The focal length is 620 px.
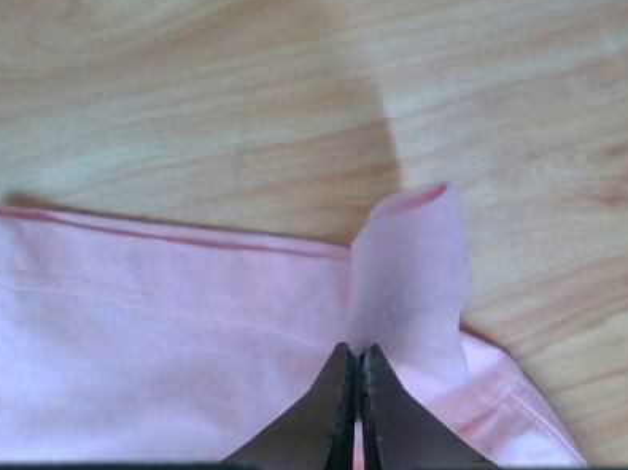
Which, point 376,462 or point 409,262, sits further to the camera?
point 409,262

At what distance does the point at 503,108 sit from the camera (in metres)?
0.175

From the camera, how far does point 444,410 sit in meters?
0.203

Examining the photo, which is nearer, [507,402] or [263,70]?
[263,70]

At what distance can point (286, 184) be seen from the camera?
0.182 m

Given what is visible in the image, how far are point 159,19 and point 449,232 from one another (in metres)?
0.094

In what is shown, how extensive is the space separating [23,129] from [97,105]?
0.022 m

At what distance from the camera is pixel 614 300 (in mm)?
195

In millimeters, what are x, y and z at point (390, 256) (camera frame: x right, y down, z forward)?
(19, 5, 154)

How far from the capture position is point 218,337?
7.73 inches

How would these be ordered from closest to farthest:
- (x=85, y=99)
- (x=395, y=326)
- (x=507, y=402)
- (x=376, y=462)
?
(x=376, y=462) → (x=395, y=326) → (x=85, y=99) → (x=507, y=402)

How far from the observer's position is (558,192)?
0.601 feet

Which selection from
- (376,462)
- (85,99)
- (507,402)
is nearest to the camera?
(376,462)

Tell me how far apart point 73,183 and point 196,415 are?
8.3 centimetres

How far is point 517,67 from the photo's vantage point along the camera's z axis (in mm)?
172

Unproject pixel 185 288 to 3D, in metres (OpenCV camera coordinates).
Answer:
(-0.039, 0.016, 0.191)

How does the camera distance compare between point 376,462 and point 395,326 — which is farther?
point 395,326

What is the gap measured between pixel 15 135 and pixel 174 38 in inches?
2.04

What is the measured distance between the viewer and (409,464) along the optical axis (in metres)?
0.076

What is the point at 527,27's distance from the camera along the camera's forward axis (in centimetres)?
16.9

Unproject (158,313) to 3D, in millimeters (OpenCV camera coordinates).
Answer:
(-48, 25, 194)

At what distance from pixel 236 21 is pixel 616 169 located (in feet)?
0.387

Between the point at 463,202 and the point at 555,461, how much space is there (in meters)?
0.102
